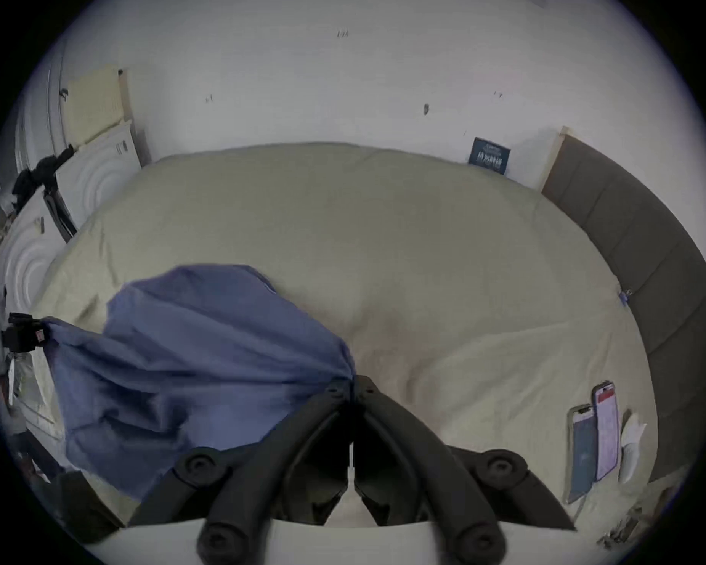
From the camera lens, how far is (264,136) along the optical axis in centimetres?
77.3

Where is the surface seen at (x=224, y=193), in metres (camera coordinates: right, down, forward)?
(-0.322, -0.223, 0.453)

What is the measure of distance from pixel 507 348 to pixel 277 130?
1050 mm

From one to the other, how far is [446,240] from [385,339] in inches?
8.66

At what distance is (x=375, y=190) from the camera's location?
0.464 metres

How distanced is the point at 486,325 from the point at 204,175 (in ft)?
2.783

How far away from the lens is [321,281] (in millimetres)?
282

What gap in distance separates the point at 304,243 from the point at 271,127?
787mm

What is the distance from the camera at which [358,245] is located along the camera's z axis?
33.0cm

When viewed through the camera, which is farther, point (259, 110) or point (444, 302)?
point (259, 110)

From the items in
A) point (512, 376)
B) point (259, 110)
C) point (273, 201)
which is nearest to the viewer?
point (512, 376)

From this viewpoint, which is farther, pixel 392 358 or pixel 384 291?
pixel 384 291

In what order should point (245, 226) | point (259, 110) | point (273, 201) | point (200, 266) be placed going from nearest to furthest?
point (200, 266)
point (245, 226)
point (273, 201)
point (259, 110)

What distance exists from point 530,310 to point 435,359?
0.617 ft

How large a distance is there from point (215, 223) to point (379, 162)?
0.498 m

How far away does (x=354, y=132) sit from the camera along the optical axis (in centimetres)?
73.9

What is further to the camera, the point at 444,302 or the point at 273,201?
the point at 273,201

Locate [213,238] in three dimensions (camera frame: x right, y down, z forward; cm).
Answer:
(-25.2, -8.0, 33.5)

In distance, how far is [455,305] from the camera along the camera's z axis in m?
0.265

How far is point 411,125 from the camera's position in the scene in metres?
0.683

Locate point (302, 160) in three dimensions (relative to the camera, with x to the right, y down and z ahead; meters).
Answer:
(-0.158, -0.382, 0.601)

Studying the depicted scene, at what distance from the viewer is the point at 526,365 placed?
0.207m

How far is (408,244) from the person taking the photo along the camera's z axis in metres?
0.337
